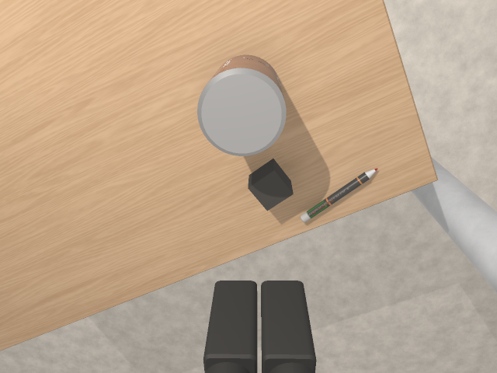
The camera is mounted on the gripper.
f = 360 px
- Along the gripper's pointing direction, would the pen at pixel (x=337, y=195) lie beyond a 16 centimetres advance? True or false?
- true
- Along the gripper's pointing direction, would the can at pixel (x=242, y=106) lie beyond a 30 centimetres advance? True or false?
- false
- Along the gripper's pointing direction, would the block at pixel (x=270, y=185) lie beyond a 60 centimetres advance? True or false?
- false
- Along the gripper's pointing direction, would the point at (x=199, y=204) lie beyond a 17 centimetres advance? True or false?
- true
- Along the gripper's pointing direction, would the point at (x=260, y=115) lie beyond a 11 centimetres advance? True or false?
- true
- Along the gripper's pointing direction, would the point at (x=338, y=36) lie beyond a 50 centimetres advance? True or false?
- false
